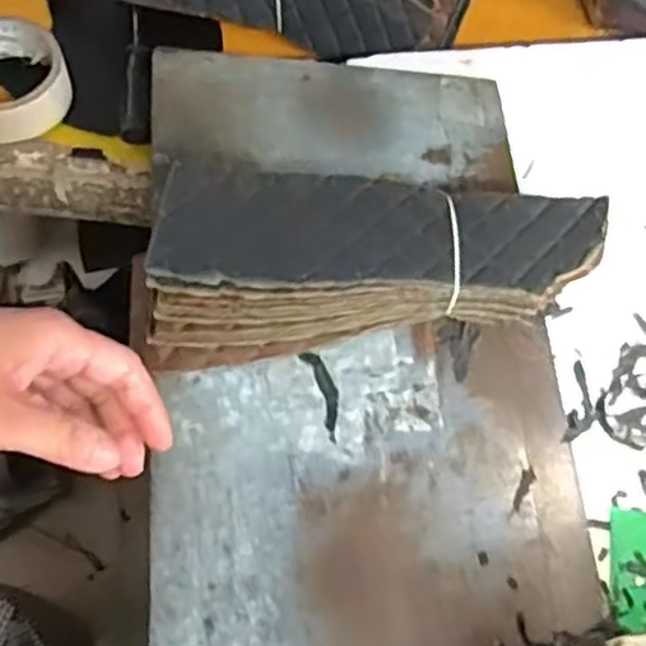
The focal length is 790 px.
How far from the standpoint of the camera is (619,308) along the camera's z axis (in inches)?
20.83

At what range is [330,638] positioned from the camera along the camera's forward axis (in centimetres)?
43.5

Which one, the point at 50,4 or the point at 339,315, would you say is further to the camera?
the point at 50,4

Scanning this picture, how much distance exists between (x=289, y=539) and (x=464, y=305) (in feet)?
0.558

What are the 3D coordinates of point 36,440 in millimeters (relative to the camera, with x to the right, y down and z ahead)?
(-114, 46, 326)

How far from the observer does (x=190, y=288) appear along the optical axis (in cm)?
43.4

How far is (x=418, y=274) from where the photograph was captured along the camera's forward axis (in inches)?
17.76

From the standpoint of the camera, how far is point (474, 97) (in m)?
0.570

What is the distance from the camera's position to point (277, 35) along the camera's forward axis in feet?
2.067

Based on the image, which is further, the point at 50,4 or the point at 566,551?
the point at 50,4

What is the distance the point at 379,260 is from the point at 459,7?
0.270 metres

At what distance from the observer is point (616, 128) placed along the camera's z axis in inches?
22.89

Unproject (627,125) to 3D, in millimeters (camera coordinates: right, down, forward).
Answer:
(233, -151, 583)

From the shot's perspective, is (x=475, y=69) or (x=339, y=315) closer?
(x=339, y=315)

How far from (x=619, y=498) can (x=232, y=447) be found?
0.235 metres

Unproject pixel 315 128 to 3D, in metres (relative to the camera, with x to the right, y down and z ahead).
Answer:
(-0.005, -0.138, 0.550)

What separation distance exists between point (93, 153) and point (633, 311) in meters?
0.405

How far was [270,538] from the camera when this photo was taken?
45.1cm

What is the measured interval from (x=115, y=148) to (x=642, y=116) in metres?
0.403

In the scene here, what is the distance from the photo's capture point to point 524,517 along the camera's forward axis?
46.8cm

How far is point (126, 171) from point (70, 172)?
1.55 inches
